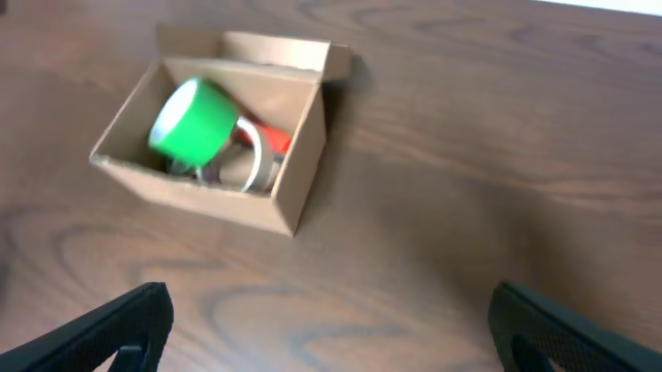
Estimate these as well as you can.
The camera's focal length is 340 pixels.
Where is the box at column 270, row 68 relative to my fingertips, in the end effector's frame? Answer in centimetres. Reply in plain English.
Shift 6.1 centimetres left, 3.6 centimetres up and 29.2 centimetres forward.
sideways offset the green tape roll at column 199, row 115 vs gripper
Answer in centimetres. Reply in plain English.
Estimate: 13.0 centimetres left.
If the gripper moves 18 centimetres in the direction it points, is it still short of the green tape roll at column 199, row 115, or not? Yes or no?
Yes.
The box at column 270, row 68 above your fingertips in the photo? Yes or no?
Yes.
